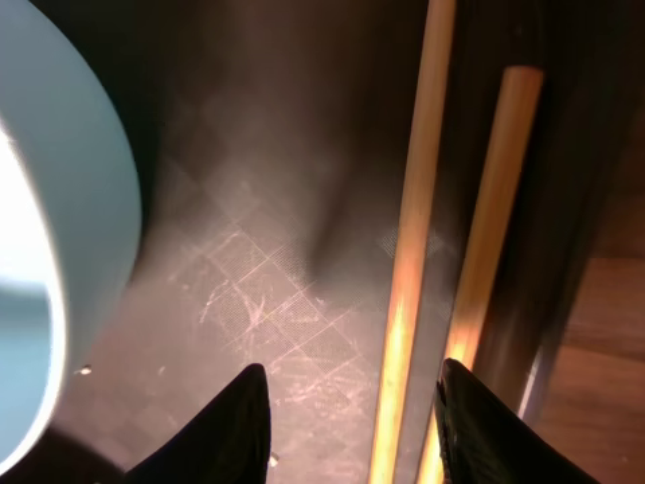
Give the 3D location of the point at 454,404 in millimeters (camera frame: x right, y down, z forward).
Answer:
(24, 29, 77)

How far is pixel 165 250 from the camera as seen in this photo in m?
0.12

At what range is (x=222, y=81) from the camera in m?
0.10

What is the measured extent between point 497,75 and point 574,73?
1.6 cm

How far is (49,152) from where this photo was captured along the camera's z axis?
2.74 inches

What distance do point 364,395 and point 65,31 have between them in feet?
0.39

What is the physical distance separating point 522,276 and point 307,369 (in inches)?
2.54

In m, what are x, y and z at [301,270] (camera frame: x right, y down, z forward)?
(-0.005, 0.008, 0.116)

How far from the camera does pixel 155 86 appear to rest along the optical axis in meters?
0.10

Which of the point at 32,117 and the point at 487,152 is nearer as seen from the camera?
the point at 32,117

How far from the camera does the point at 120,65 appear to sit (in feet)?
0.34

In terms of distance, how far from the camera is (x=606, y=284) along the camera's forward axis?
0.11 m

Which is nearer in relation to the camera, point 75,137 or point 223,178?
point 75,137

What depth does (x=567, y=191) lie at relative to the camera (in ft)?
0.33

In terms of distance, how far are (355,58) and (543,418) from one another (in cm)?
11.3

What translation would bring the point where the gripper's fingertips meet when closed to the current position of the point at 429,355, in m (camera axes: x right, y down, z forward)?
(0.025, -0.003, 0.025)

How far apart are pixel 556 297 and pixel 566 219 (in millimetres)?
21

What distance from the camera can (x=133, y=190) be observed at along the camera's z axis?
0.10m

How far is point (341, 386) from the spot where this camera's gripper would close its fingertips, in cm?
3.3

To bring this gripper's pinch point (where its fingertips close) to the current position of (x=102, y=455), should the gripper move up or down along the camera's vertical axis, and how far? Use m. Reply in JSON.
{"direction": "down", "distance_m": 0.038}

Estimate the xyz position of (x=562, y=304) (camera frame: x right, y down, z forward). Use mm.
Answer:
(63, 16, 110)

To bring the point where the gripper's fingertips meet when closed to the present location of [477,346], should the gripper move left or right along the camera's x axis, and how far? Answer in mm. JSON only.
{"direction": "right", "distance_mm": 36}

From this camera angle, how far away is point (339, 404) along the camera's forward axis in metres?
0.13

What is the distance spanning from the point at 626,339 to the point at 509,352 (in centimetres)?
3.1
